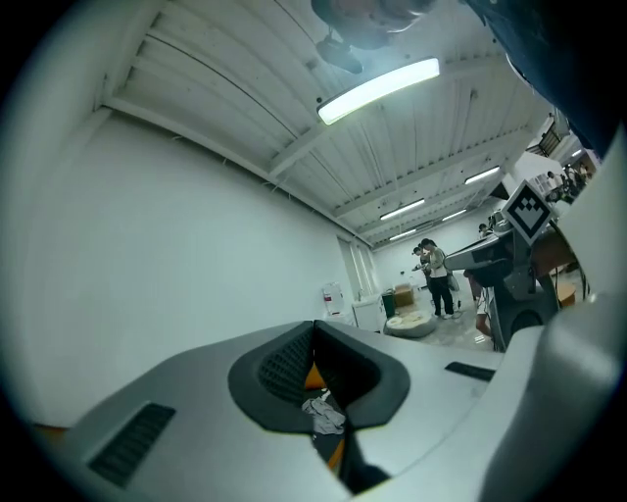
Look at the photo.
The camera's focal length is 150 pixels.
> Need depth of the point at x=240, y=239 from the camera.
1.34 m.
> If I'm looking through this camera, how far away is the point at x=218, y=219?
1.20 m.
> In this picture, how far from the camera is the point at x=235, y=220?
1.36 m.
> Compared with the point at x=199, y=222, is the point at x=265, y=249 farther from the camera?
Yes.
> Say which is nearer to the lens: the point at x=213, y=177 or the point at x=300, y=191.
The point at x=213, y=177.
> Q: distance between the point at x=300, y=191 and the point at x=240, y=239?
1.29 m.
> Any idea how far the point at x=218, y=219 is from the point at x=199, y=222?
0.19 m.
